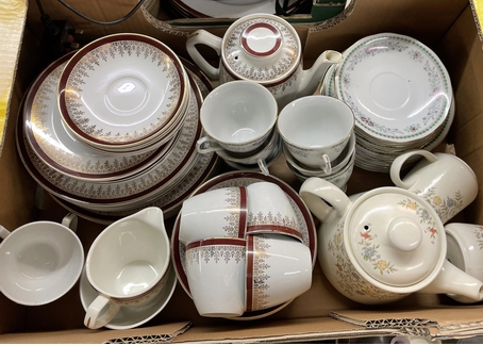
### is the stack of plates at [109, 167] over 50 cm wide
No.

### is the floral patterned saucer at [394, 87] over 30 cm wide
No.

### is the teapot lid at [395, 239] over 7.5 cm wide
Yes.

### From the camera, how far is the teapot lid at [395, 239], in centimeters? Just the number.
61.0

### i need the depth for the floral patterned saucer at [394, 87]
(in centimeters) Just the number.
82.5

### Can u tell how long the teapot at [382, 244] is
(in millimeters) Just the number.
219

